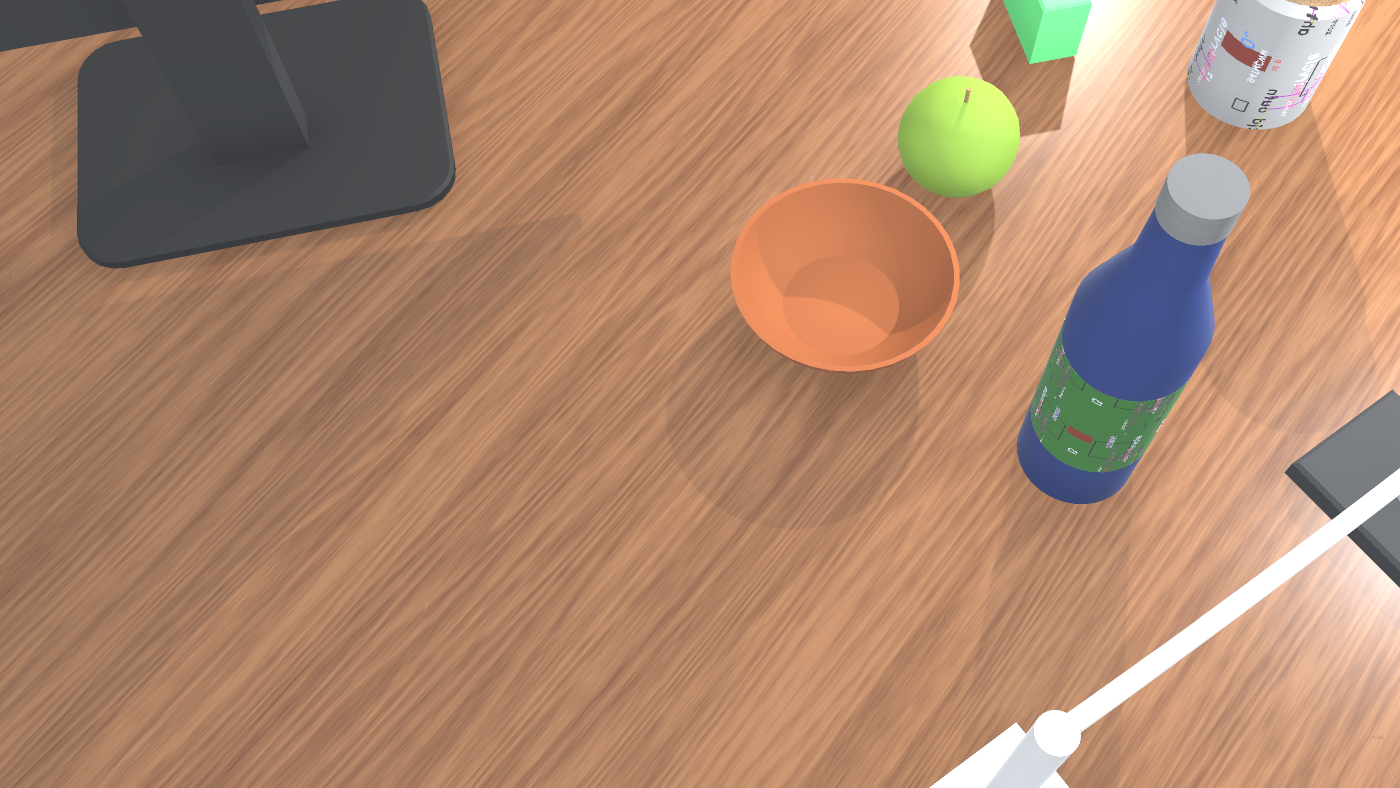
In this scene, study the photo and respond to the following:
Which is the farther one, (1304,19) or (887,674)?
(1304,19)

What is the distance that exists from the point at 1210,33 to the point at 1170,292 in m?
0.302

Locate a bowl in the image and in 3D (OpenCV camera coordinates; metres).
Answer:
(845, 275), at (0.081, -0.066, 0.751)

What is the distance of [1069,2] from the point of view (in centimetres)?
78.2

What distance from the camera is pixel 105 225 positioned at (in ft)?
2.549

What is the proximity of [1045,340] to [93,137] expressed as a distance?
57.1 centimetres

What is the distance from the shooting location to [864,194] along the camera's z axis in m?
0.742

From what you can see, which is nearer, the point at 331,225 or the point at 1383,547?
the point at 1383,547

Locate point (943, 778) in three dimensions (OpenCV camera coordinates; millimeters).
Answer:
(111, 175, 614)

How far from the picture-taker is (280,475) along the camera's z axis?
2.331 feet

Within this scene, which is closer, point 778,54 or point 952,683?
point 952,683

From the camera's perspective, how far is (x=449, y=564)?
2.244ft

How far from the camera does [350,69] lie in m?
0.825

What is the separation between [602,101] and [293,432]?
27.3 cm

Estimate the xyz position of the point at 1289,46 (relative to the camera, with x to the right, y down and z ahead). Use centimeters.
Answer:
(31.8, -18.7, 72.5)

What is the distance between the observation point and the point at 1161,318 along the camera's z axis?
0.544 metres

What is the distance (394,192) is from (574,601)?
27.1 centimetres

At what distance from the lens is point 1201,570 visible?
0.669 meters
